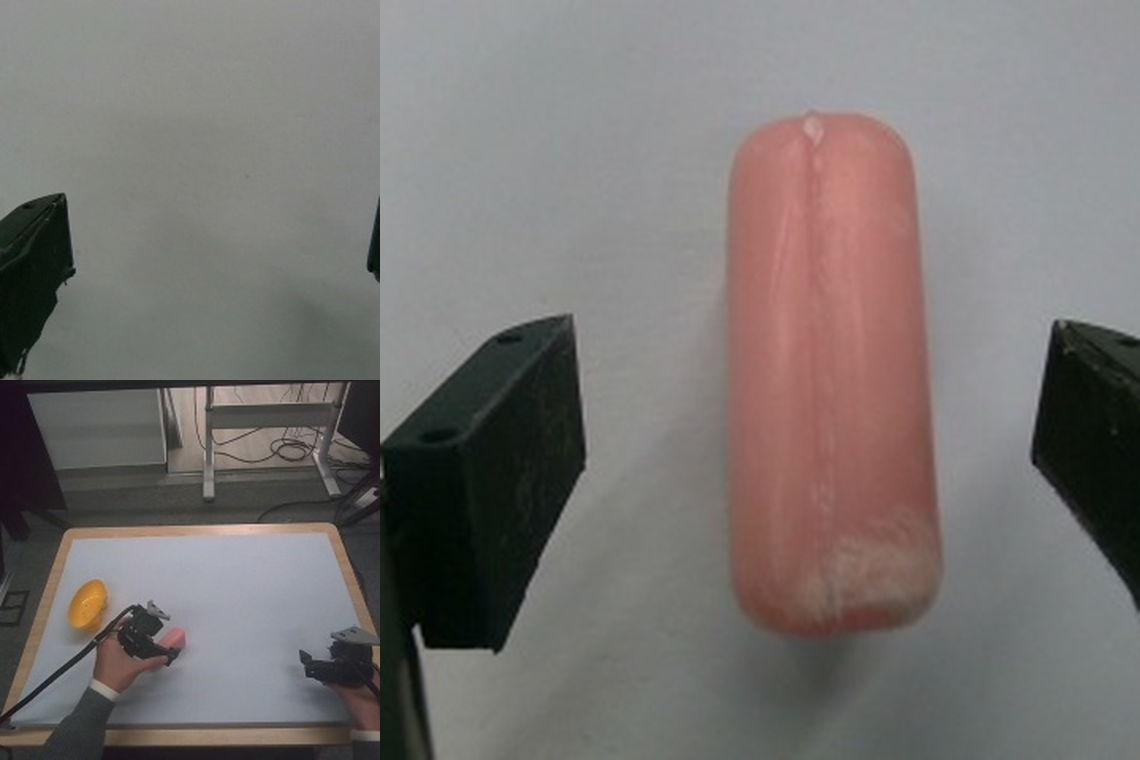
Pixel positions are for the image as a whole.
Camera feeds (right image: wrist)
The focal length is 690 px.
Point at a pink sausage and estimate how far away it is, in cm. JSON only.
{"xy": [828, 372], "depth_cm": 9.5}
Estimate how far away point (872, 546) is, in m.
0.090
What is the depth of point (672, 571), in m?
0.141
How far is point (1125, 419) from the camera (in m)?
0.086
